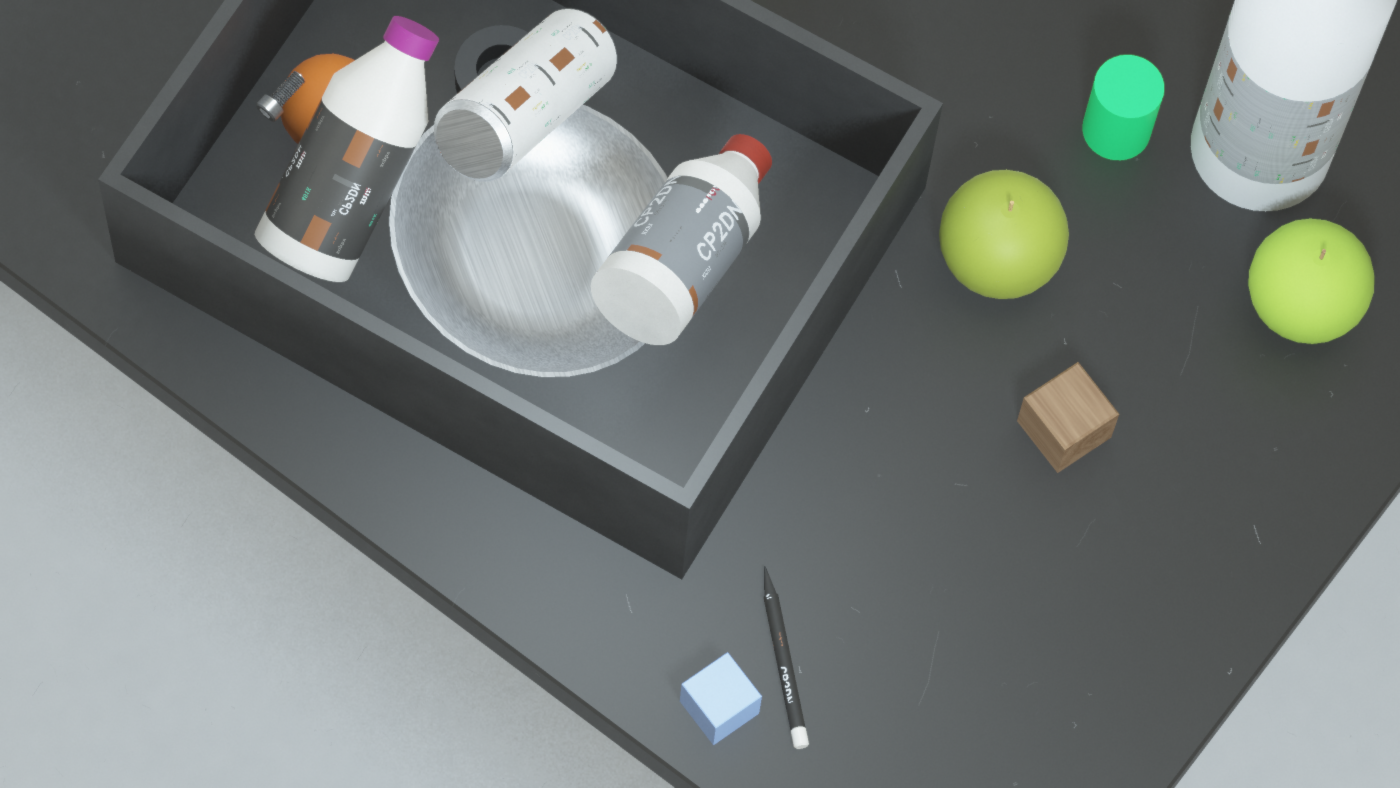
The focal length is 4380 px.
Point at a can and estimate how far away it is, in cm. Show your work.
Pixel: (525, 95)
Edge pixels: (496, 61), (555, 128)
Size in pixels = sqrt((555 - 496)^2 + (128 - 61)^2) = 89 px
True size: about 5.2 cm
Distance = focal length * true size / size in pixels = 4380 * 5.2 / 89 = 255.9 cm
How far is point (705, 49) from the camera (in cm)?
268.7
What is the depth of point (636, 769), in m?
3.34
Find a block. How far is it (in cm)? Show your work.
Pixel: (1067, 417)
Edge pixels: (1035, 442), (1101, 391)
Size in pixels = sqrt((1101 - 1035)^2 + (442 - 391)^2) = 83 px
True size: about 5.1 cm
Distance = focal length * true size / size in pixels = 4380 * 5.1 / 83 = 269.1 cm
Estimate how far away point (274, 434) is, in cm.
263.1
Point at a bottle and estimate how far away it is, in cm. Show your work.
Pixel: (683, 243)
Edge pixels: (619, 328), (758, 141)
Size in pixels = sqrt((758 - 619)^2 + (328 - 141)^2) = 233 px
True size: about 14.5 cm
Distance = focal length * true size / size in pixels = 4380 * 14.5 / 233 = 272.6 cm
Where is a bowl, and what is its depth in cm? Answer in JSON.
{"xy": [524, 245], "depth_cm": 263.4}
